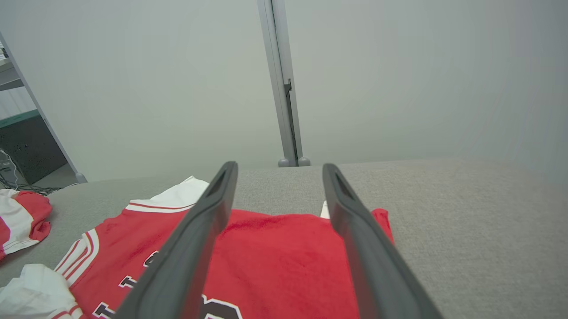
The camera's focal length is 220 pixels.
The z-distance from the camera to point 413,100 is 58.7 cm.
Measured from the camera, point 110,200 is 42.4 cm away.
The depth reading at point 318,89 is 62.1 cm.
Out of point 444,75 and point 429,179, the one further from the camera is point 444,75.
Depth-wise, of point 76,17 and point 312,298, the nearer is point 312,298.
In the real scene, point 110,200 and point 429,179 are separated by 58.3 cm, point to point.
